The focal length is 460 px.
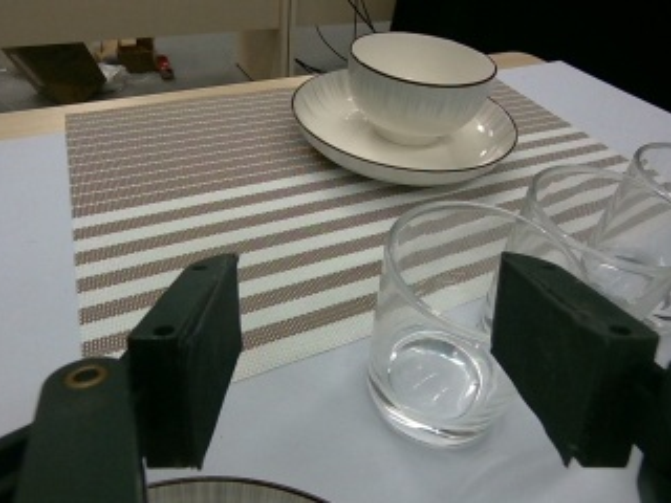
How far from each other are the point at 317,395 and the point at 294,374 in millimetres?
16

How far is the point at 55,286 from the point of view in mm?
245

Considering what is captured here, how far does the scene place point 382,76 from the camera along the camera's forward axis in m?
0.316

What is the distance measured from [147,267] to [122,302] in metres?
0.028

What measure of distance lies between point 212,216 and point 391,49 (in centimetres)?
21.5

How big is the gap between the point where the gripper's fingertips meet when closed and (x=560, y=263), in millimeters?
100

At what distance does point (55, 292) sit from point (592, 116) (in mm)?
511

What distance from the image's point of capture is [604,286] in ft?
0.607

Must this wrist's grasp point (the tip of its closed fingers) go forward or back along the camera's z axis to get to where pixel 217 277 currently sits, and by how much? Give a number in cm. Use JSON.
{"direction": "back", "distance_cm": 2.6}

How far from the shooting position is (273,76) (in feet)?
6.039

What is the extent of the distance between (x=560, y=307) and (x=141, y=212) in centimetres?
27.5

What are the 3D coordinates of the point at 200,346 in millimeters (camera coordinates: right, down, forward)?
(-22, 16, 74)

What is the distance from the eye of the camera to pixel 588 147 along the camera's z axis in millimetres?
426

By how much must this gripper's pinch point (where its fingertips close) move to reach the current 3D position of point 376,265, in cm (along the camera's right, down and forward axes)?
(1.7, 0.1, 16.8)

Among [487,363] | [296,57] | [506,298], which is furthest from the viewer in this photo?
[296,57]

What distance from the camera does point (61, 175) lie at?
318 millimetres

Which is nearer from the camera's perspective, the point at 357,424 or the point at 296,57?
the point at 357,424

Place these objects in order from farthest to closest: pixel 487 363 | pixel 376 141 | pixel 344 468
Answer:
pixel 376 141 → pixel 344 468 → pixel 487 363

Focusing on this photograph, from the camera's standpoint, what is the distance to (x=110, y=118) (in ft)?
1.254

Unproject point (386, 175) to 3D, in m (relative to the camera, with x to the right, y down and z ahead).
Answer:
(0.035, -0.053, 0.314)

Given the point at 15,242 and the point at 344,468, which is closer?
the point at 344,468

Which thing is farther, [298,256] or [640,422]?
[298,256]

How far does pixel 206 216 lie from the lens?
0.300m

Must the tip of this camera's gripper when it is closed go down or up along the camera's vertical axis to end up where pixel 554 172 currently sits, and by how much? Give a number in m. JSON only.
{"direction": "up", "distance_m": 0.045}

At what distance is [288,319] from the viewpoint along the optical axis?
0.243m

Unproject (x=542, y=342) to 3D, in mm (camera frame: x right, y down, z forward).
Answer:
(39, 17, 85)

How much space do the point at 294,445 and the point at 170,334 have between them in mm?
145
